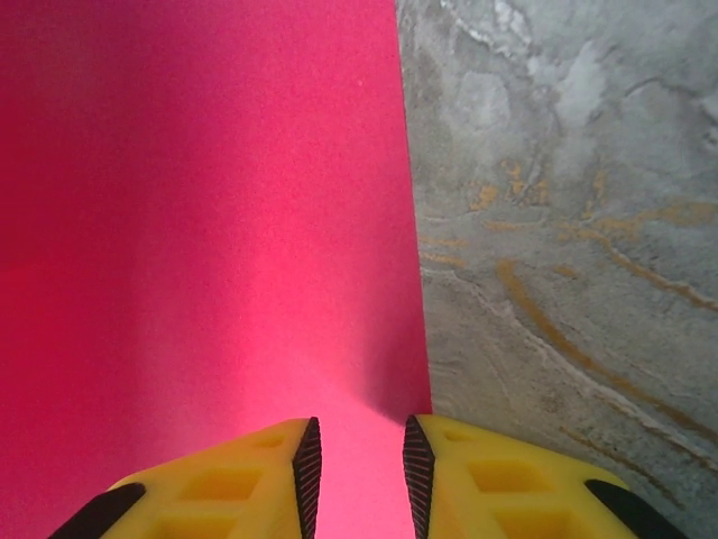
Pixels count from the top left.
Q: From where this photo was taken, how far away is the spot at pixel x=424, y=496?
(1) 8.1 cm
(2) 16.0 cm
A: 1
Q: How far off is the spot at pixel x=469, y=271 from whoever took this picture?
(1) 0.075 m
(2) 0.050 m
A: 1
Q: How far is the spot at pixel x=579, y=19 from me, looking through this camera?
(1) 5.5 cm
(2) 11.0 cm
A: 1
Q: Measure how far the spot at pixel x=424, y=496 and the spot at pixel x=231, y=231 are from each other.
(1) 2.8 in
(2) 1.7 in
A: 1
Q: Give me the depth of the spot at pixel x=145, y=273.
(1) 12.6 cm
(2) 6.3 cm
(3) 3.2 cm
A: 1
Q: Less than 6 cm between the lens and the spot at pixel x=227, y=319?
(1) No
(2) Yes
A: 1
